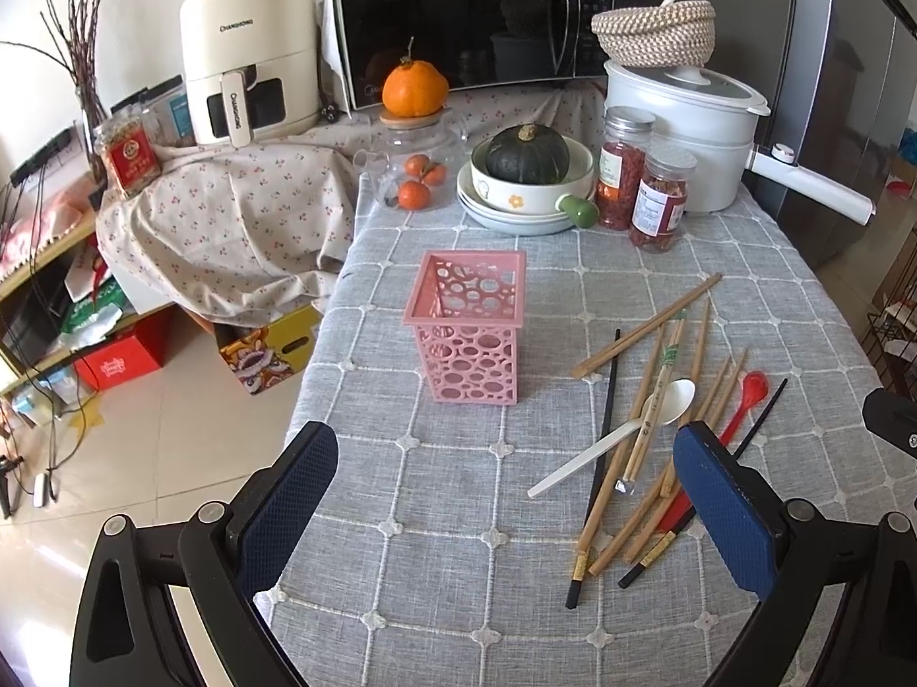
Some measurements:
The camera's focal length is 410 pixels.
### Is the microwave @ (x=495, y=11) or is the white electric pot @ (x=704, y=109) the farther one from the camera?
the microwave

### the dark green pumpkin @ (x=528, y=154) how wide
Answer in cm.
about 9.9 cm

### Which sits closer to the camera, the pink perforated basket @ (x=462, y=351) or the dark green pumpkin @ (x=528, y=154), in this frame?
the pink perforated basket

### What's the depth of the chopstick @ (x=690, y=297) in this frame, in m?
about 0.405 m

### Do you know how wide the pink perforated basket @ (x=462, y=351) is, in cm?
about 7.3 cm

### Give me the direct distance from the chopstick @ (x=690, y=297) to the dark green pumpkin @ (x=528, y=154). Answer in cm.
about 23.8 cm

